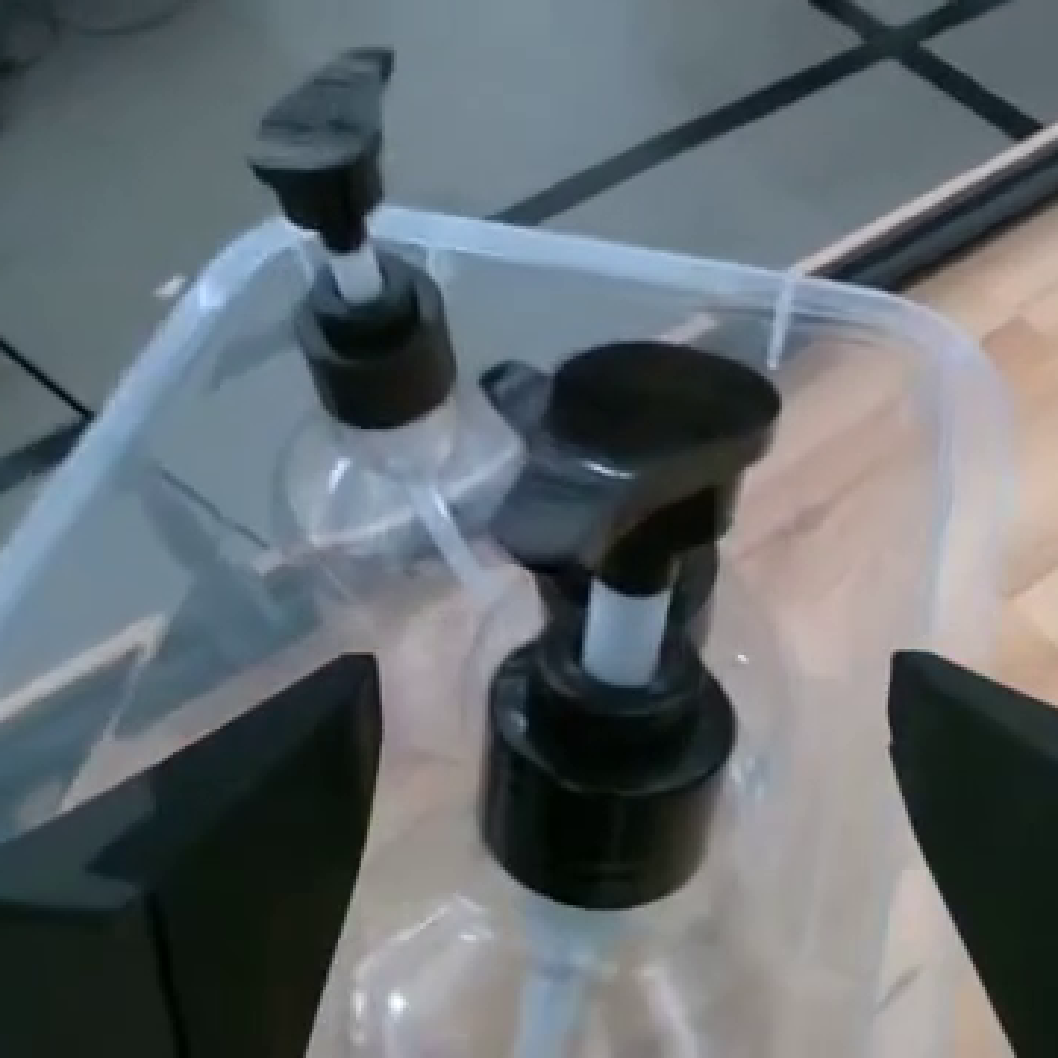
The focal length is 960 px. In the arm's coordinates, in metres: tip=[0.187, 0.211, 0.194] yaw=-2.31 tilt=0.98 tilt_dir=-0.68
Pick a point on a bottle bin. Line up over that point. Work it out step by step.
Bottle bin: at (968, 474)
Spot straight below the gripper: (645, 703)
Gap right in the picture: about 0.068 m
Gap up in the picture: about 0.073 m
Picture right, in the arm's axes = (cos(yaw), sin(yaw)) = (cos(-2.31), sin(-2.31)) = (-0.674, -0.739)
Picture up, in the arm's axes = (-sin(yaw), cos(yaw)) = (0.739, -0.674)
Move = gap right * picture right + gap up * picture up = 0.068 * (-0.674, -0.739) + 0.073 * (0.739, -0.674) = (0.008, -0.099) m
Target = tip + move = (0.187, 0.211) + (0.008, -0.099) = (0.195, 0.112) m
Length of the move = sqrt(0.008^2 + (-0.099)^2) = 0.099 m
Already lined up (within 0.02 m)? 0.099 >= 0.02, so no
